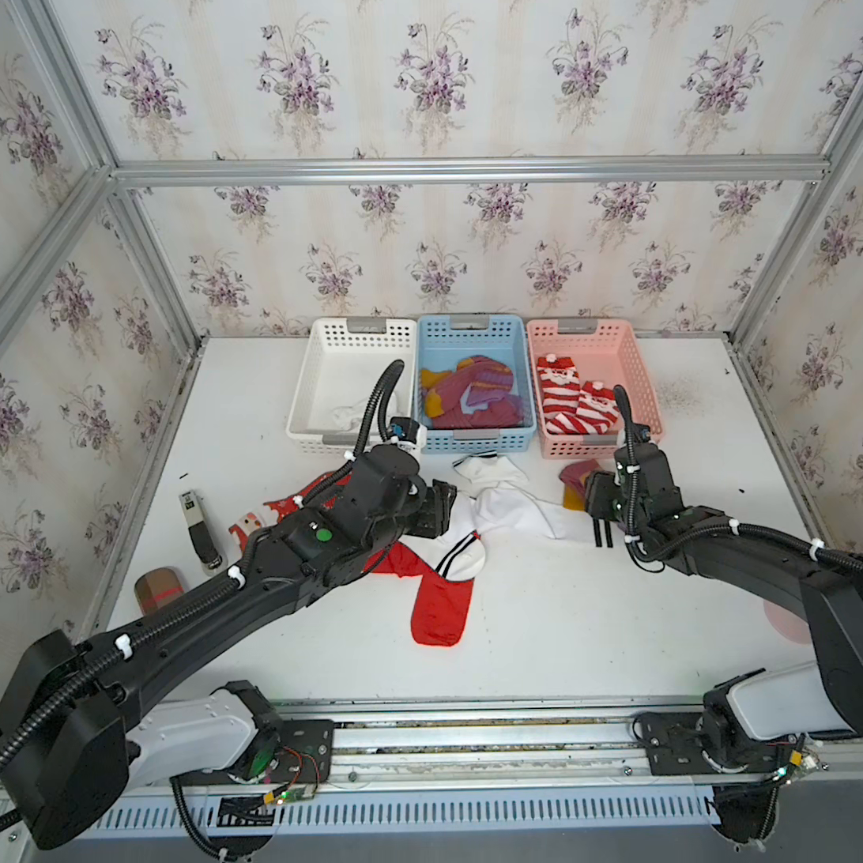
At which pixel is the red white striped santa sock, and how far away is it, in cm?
(560, 374), 113.0 cm
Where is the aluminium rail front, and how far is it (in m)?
(387, 750), 0.749 m
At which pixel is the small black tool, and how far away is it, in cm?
(191, 508), 92.2 cm
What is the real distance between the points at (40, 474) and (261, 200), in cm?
55.8
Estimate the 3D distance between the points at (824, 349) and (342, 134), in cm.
90.9
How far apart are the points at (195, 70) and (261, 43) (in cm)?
11.3
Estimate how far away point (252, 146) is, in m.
0.952
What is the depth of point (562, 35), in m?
0.853
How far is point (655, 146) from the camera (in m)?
0.976
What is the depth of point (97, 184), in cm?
89.0
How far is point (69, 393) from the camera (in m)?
0.884
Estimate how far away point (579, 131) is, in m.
0.956
